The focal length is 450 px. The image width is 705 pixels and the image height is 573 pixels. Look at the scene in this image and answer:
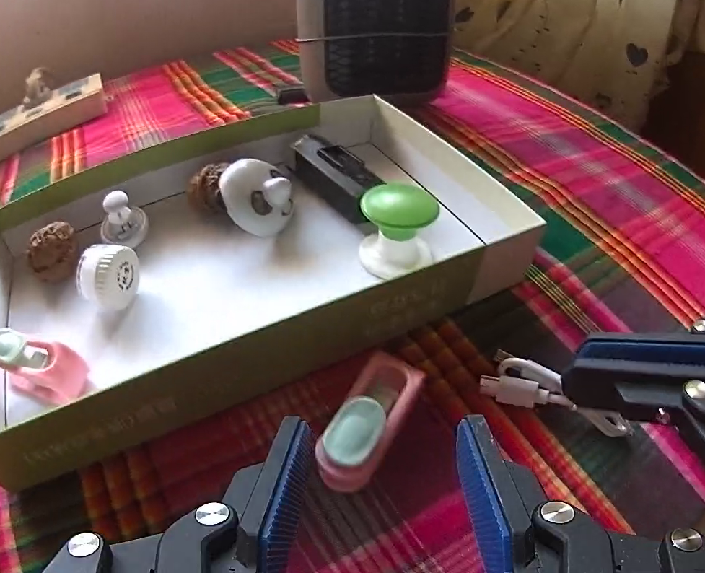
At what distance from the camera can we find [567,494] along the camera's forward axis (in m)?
0.127

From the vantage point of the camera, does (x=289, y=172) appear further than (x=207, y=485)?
Yes

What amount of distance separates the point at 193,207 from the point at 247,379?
0.124 m

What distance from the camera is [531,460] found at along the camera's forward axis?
137 mm

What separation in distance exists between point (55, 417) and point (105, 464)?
3.4 cm

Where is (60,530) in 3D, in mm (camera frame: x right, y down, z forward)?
(-102, 80, 111)

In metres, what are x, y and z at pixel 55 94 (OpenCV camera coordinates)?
(-0.292, -0.190, 0.334)

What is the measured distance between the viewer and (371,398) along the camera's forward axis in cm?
13.2

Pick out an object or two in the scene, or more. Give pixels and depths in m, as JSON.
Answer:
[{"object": "green knob", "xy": [400, 211], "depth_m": 0.178}, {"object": "tablecloth", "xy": [635, 200], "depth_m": 0.264}, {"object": "box", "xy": [209, 380], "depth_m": 0.131}, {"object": "pink clip", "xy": [364, 431], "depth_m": 0.123}]

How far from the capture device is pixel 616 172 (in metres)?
0.291

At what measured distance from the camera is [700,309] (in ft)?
0.629

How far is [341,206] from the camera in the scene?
0.220m

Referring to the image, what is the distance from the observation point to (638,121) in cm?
76.0

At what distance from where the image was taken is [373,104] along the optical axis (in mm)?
260

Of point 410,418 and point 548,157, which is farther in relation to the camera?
point 548,157

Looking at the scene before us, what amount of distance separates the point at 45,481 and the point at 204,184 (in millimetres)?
152

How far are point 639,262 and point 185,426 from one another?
242mm

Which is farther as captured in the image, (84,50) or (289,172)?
(84,50)
